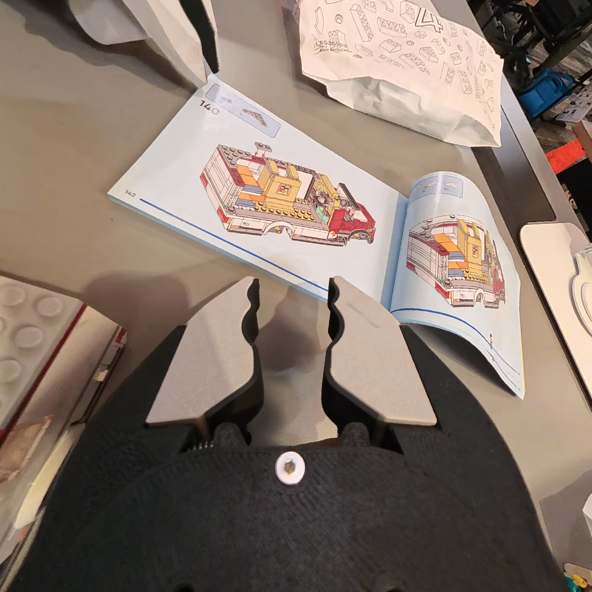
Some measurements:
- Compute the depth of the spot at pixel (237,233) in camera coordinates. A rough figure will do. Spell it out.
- Sixteen centimetres
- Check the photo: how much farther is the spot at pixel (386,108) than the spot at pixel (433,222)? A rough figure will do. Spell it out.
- Six centimetres
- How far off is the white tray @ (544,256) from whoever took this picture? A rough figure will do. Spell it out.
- Twenty-nine centimetres
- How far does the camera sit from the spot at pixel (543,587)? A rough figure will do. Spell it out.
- Four centimetres
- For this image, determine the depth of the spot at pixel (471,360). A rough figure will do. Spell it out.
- Twenty centimetres
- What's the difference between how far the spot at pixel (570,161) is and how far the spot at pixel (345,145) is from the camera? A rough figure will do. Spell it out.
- Two hundred eight centimetres
